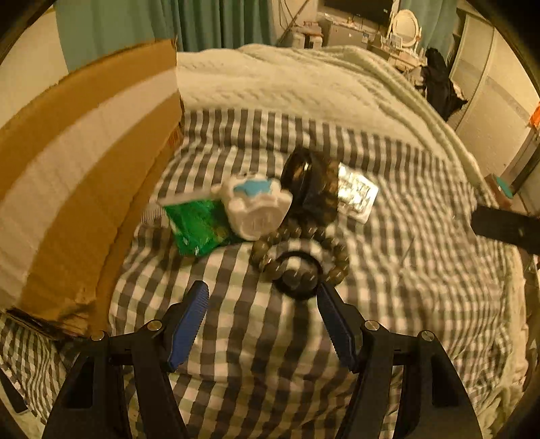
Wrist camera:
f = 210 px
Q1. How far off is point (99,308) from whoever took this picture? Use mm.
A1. roughly 102 mm

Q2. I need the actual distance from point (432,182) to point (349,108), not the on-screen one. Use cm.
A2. roughly 16.9 cm

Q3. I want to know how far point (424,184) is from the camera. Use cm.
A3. roughly 22.6 cm

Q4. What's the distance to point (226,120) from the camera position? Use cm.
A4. roughly 24.4 cm

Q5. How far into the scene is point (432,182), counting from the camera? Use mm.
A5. roughly 226 mm

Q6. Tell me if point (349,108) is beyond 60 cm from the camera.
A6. no

